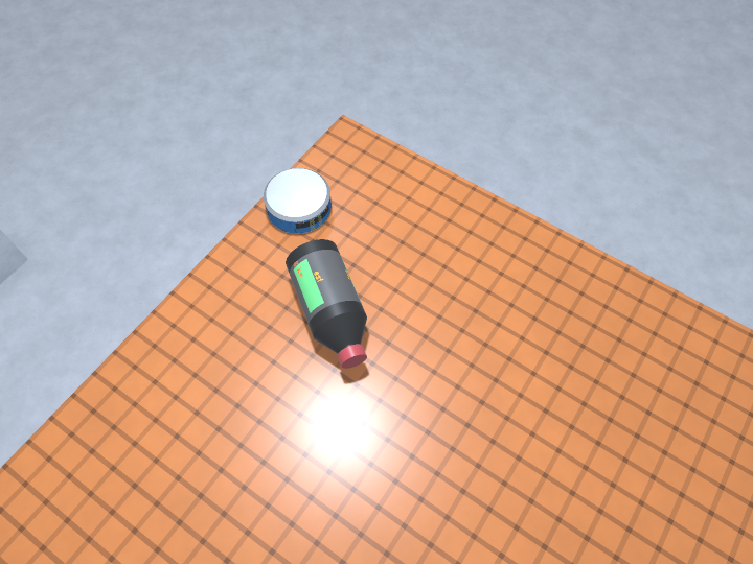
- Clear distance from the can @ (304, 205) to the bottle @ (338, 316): 0.05 m
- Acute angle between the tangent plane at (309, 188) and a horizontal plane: 0°
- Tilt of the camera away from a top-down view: 29°
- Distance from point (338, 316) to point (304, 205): 0.18 m
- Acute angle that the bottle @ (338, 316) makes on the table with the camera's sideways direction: 68°
